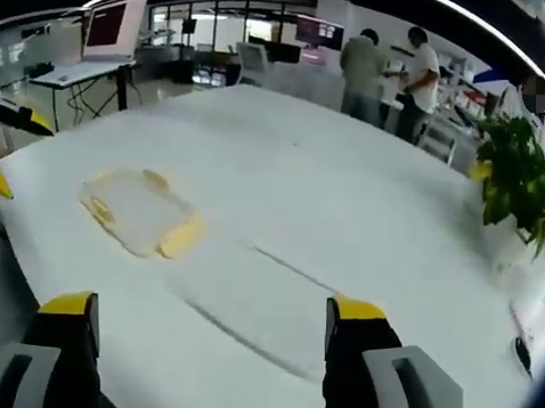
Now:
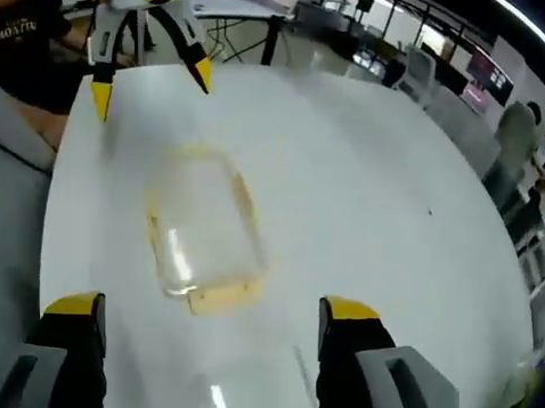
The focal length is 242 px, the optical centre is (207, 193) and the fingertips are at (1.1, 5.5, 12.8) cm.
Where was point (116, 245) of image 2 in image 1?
[85, 246]
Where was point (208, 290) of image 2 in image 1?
[168, 235]
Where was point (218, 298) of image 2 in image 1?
[177, 240]
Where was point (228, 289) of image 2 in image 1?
[179, 230]
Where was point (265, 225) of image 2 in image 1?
[181, 189]
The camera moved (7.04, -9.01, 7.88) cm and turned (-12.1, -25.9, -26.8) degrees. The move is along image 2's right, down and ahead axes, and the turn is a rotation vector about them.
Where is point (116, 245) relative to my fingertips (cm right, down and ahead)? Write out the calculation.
In image 1: (85, 246)
Lens distortion: too large to triangulate
Depth ≈ 22.8 cm
Right of the camera ≈ -9.2 cm
Down from the camera ≈ 5.3 cm
Offset = (right, down, depth) - fingertips = (-9.2, 5.3, 22.8) - (1.1, 5.5, 12.8) = (-10.3, -0.2, 10.0) cm
Would closing now pinch that exact spot? no
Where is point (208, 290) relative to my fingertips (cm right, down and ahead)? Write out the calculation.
In image 1: (168, 235)
Lens distortion: small
With the camera's turn undone = (168, 235) rotated by (12.1, 25.9, 26.8) degrees = (273, 188)
Disparity in y = 188 - 290 = -102 px
Pixels from centre = 188 - 193 = -5 px
Depth = (focal length · move down - pixels from centre · move ahead) / disparity = (242 · (-9.01) - (-5) · 7.88) / (-102) = (-2180.42 - (-39.4)) / (-102) = -2141.02 / (-102) = 21.0 cm
Right of the camera ≈ 0.0 cm
Down from the camera ≈ 8.9 cm
Offset = (right, down, depth) - fingertips = (0.0, 8.9, 21.0) - (1.1, 5.5, 12.8) = (-1.1, 3.4, 8.2) cm
Would closing now pinch that exact spot? no
